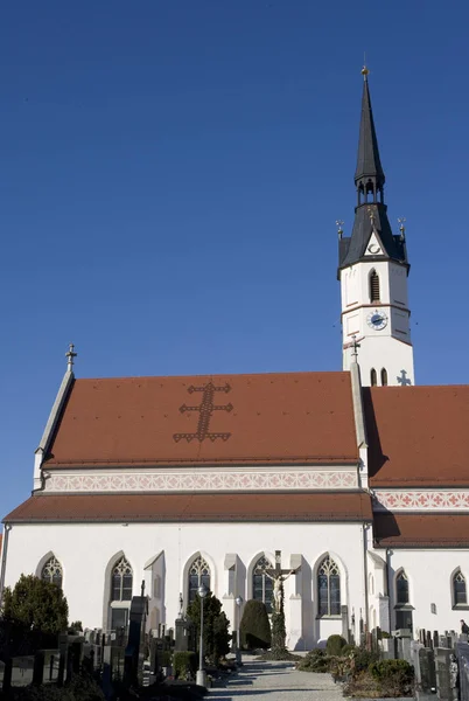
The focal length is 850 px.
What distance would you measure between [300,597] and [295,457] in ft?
21.8

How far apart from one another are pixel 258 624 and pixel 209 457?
8.58m

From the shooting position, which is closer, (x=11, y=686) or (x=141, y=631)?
(x=11, y=686)

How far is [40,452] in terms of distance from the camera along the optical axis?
132 feet

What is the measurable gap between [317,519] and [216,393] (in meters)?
9.82

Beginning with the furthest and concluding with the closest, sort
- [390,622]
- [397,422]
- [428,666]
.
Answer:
[397,422]
[390,622]
[428,666]

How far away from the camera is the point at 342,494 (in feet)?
123

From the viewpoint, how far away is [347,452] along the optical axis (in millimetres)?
38406

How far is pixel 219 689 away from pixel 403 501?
1697 cm

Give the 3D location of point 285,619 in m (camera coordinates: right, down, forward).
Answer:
(2.03, 10.76, 33.97)

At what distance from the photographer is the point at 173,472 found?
39344 mm

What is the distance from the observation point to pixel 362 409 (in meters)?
40.1

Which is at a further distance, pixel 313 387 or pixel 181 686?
pixel 313 387

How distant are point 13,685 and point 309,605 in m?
22.1

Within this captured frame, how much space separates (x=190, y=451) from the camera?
39.8 m

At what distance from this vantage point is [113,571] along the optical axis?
36750 mm

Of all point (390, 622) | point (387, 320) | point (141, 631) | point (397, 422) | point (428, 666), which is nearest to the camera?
point (428, 666)

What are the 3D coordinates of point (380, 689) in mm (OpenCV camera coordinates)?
(3415, 7904, 19797)

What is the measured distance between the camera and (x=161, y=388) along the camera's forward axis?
4369cm

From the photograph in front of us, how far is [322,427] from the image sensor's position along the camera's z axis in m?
40.2

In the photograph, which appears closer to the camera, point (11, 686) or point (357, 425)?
point (11, 686)

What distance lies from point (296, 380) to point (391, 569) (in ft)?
38.3

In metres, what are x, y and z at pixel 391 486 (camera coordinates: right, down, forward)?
(6.90, 5.98, 37.34)
